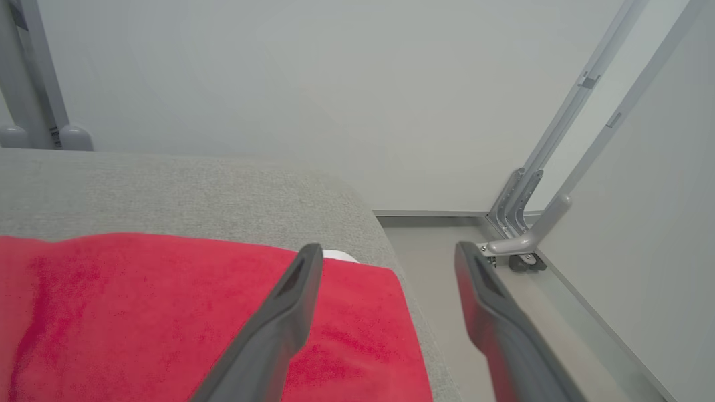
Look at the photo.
What's the distance from my viewpoint to the surface at (341, 212)?
a: 573 millimeters b: 337 millimeters
Answer:
b
Now find how far the surface at (115, 19) is from the surface at (16, 166).
a: 60 millimeters b: 120 millimeters c: 238 millimeters
Answer:
c
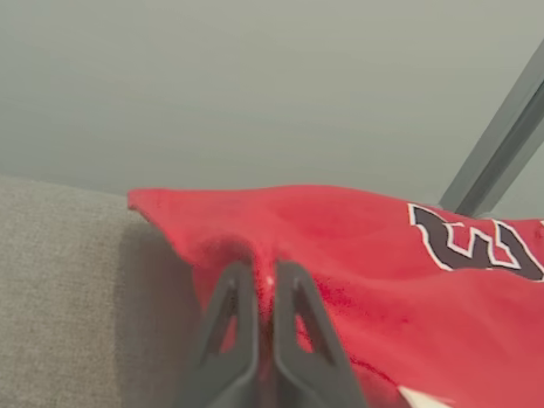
What's the distance from my viewpoint to the surface at (385, 76)?
a: 156 millimeters b: 481 millimeters c: 274 millimeters d: 843 millimeters
Answer:
b
Now find how far the surface at (243, 27) is from the surface at (511, 83).
a: 239 millimeters b: 121 millimeters
Answer:
a
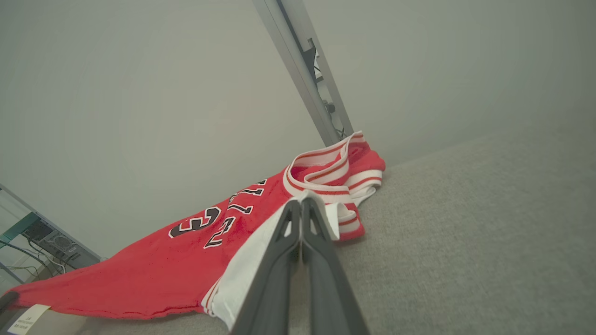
What's the distance from my viewpoint to the metal frame post at (303, 75)?
a: 769 millimeters b: 266 millimeters c: 1308 millimeters d: 452 millimeters
Answer:
d
Now find how far the surface at (432, 68) is from the metal frame post at (303, 75).
a: 467 millimeters b: 234 millimeters c: 331 millimeters
Answer:
b
